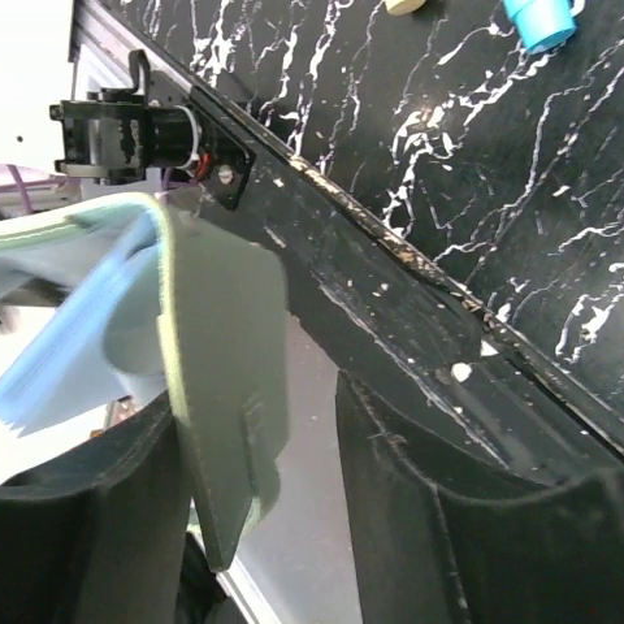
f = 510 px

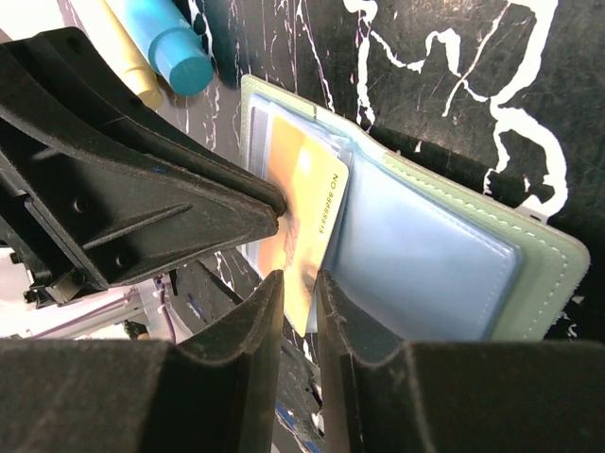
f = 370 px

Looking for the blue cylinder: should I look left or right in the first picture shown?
right
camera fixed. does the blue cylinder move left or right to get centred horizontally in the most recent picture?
right
